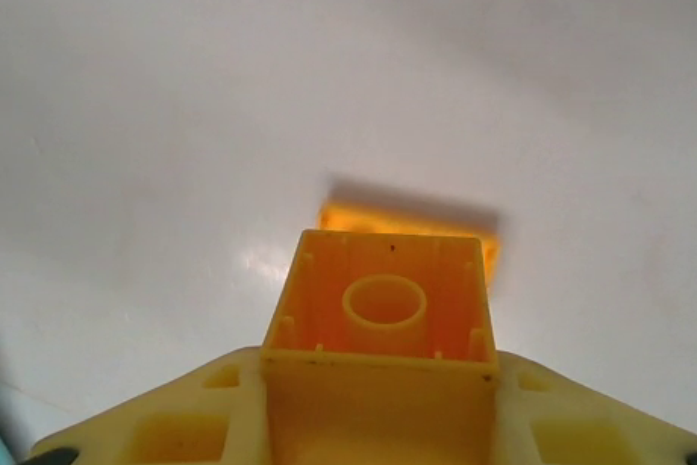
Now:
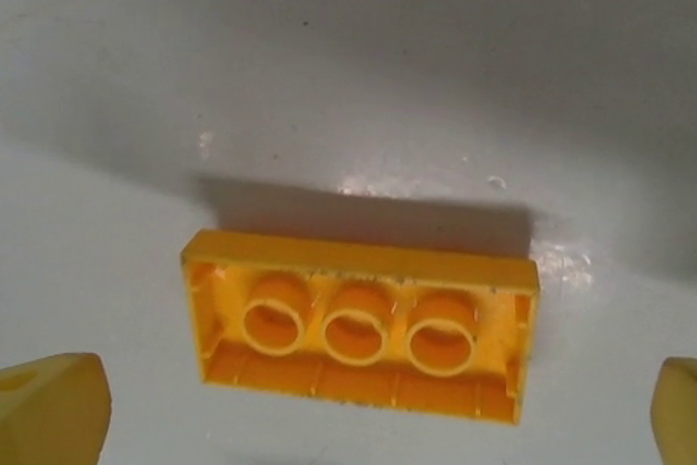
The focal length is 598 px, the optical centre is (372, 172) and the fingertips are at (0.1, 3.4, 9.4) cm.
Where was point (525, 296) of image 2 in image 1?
[491, 249]
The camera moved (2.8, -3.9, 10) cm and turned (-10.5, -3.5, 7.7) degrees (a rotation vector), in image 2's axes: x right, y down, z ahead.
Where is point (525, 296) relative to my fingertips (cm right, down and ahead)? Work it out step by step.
Same point in image 1: (491, 249)
Lens distortion: small
Corrected for the turn = (491, 249) rotated by (10.5, 3.5, -7.7) degrees = (531, 120)
Parallax in y = 120 - 296 = -176 px
Pixels from centre = 120 - 172 = -52 px
Depth = (focal length * move down - pixels from centre * move ahead) / parallax = (598 * (-3.9) - (-52) * 10) / (-176) = (-2332.2 - (-520)) / (-176) = -1812.2 / (-176) = 10.3 cm
Right of the camera = (x - centre x) * depth / focal length = (525 - 372) * 10.3 / 598 = 2.6 cm
Down from the camera = (y - centre y) * depth / focal length = (296 - 172) * 10.3 / 598 = 2.1 cm
Offset = (right, down, depth) - fingertips = (2.6, 2.1, 10.3) - (0.1, 3.4, 9.4) = (2.5, -1.3, 0.9) cm
Between the fingers? maybe
